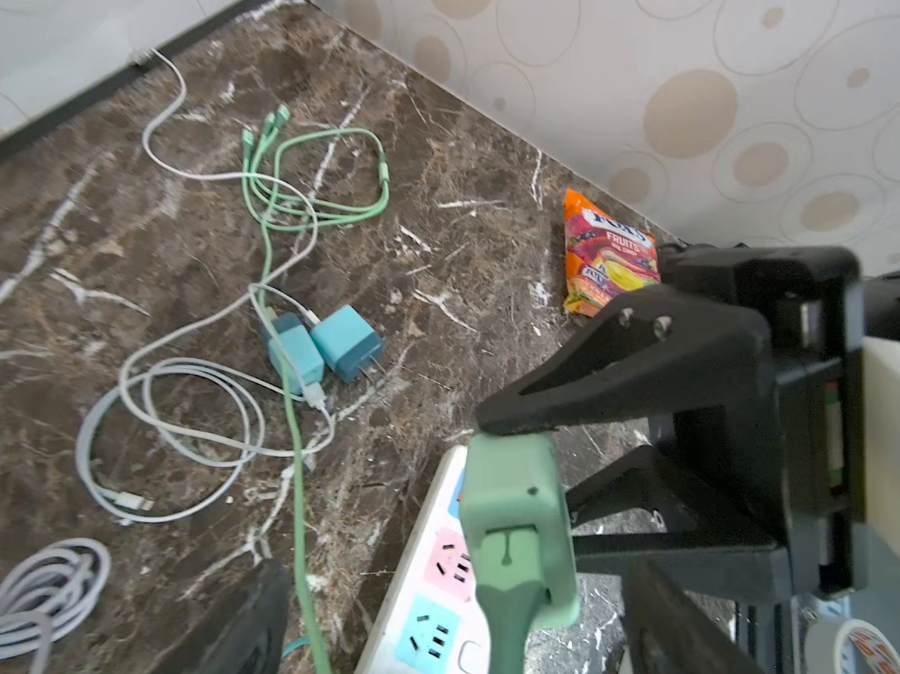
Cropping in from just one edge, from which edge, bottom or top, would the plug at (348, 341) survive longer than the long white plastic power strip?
bottom
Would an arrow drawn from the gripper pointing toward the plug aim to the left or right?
left
